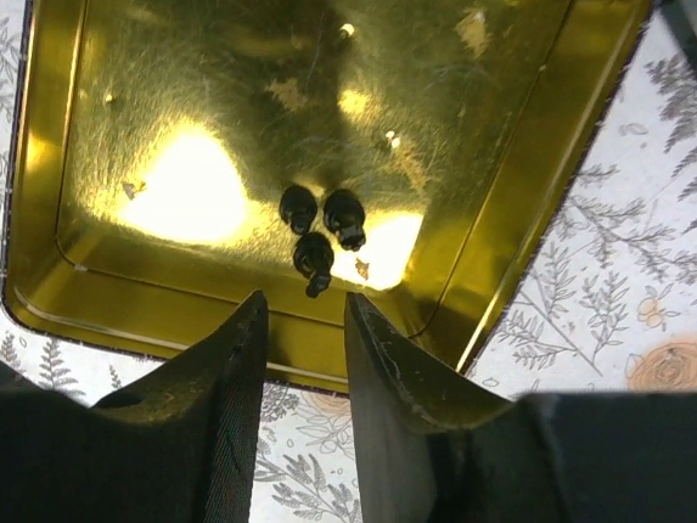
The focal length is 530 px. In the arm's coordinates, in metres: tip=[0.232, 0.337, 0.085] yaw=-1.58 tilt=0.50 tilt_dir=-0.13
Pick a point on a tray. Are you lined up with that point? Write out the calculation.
Tray: at (393, 69)
Spot straight below the gripper: (299, 227)
Error right in the picture ≈ 0.037 m
Error up in the picture ≈ 0.056 m
Picture right, in the arm's axes = (cos(yaw), sin(yaw)) = (cos(-1.58), sin(-1.58)) = (-0.009, -1.000)
Picture up, in the arm's axes = (-sin(yaw), cos(yaw)) = (1.000, -0.009)
Move = error right × picture right + error up × picture up = 0.037 × (-0.009, -1.000) + 0.056 × (1.000, -0.009) = (0.056, -0.038) m
Goal = tip + move = (0.232, 0.337) + (0.056, -0.038) = (0.288, 0.299) m
Distance to move = √(0.056² + (-0.038)²) = 0.068 m
Lined up (within 0.02 m)? 0.068 ≥ 0.02, so no
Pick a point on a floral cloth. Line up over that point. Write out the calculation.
Floral cloth: at (668, 301)
Spot straight below the gripper: (299, 227)
Error right in the picture ≈ 0.182 m
Error up in the picture ≈ -0.054 m
Picture right, in the arm's axes = (cos(yaw), sin(yaw)) = (cos(-1.58), sin(-1.58)) = (-0.009, -1.000)
Picture up, in the arm's axes = (-sin(yaw), cos(yaw)) = (1.000, -0.009)
Move = error right × picture right + error up × picture up = 0.182 × (-0.009, -1.000) + (-0.054) × (1.000, -0.009) = (-0.056, -0.182) m
Goal = tip + move = (0.232, 0.337) + (-0.056, -0.182) = (0.176, 0.155) m
Distance to move = √((-0.056)² + (-0.182)²) = 0.190 m
Already lined up (within 0.02 m)? 0.190 ≥ 0.02, so no
